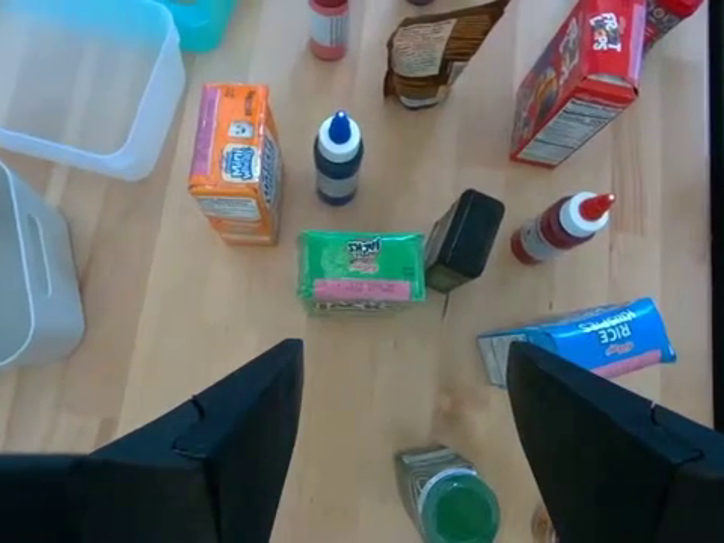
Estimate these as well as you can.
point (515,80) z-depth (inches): 17.5
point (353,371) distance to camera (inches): 15.1
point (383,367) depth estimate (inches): 15.2
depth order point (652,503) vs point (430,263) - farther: point (430,263)
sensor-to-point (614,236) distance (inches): 16.7
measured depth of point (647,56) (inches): 18.1
